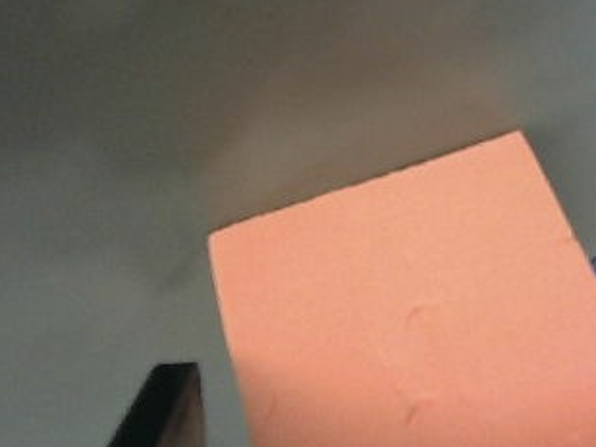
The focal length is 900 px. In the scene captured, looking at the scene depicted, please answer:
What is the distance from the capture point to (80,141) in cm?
14.5

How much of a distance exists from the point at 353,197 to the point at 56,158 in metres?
0.051

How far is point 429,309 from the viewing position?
14.8cm

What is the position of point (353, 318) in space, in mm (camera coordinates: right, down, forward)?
(9, 16, 150)

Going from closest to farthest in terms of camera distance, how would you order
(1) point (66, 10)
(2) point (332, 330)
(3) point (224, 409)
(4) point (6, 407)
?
1. (1) point (66, 10)
2. (2) point (332, 330)
3. (4) point (6, 407)
4. (3) point (224, 409)

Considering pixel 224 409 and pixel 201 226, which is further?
pixel 224 409

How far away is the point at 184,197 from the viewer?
162 mm

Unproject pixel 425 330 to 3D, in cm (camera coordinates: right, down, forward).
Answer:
(2.0, 1.7, 14.6)

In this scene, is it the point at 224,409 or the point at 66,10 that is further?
the point at 224,409

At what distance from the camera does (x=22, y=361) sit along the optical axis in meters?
0.196

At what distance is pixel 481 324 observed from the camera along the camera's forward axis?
14.4 cm

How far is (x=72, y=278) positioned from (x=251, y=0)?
72mm

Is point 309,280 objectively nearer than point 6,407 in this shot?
Yes

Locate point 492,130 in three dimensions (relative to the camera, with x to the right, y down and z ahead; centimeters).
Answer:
(3.6, -1.7, 16.3)

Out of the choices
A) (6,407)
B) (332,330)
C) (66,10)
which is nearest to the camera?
(66,10)

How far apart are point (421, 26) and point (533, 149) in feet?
0.149

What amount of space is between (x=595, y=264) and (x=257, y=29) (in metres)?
0.120

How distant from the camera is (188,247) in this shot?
0.175m

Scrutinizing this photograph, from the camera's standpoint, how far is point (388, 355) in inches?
5.70

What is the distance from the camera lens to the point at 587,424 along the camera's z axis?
0.132m

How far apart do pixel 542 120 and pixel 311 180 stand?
45 mm

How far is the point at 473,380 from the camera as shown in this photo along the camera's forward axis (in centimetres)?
13.9
